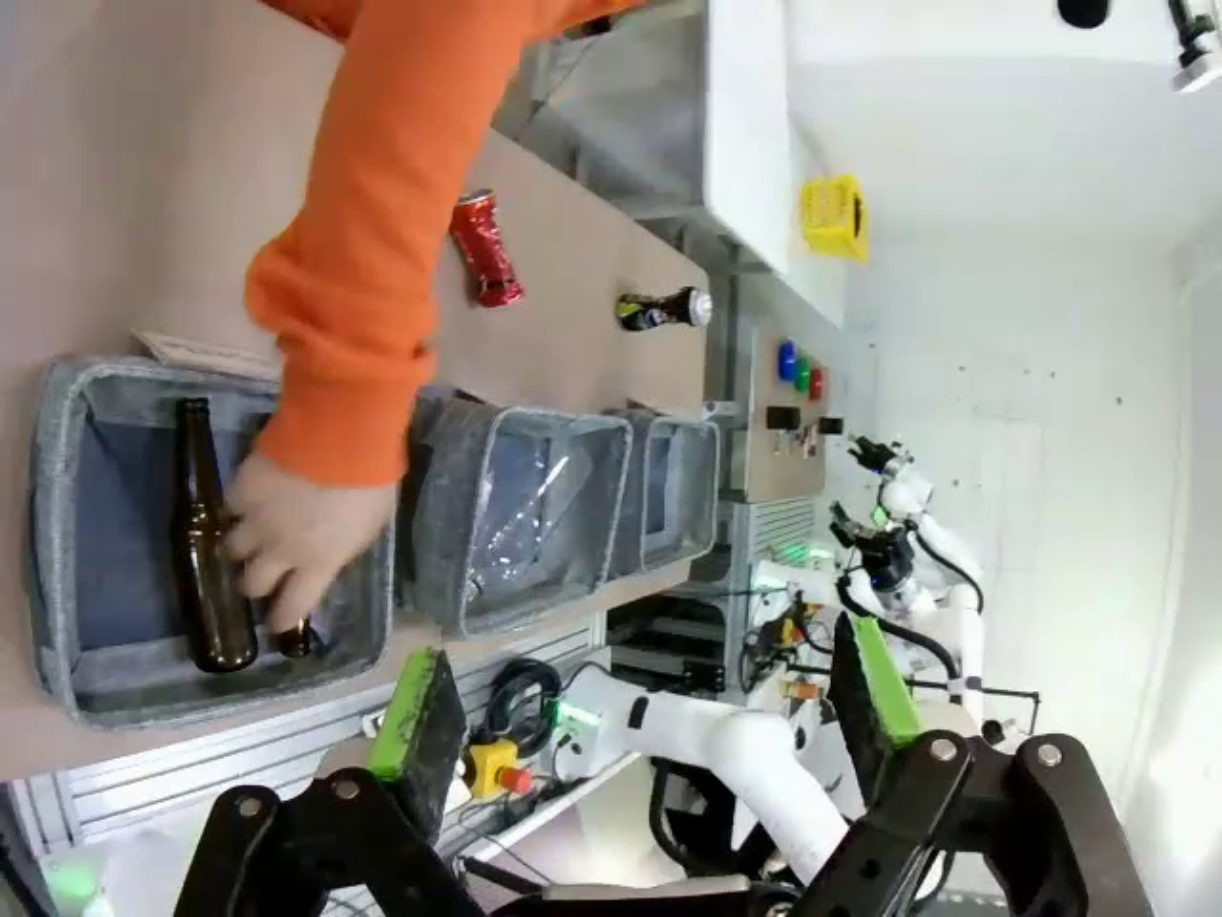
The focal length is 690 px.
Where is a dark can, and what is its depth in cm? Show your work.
Pixel: (661, 308)
Edges: (615, 312), (710, 306)
Size in pixels = sqrt((710 - 615)^2 + (312 - 306)^2) = 95 px
Real size: about 13.9 cm
Distance from the camera = focal length * real size / size in pixels = 690 * 13.9 / 95 = 101.0 cm
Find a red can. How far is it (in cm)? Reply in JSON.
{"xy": [484, 247], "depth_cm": 67.5}
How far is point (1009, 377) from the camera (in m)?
3.248
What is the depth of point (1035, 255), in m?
3.154
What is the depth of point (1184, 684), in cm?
233.9
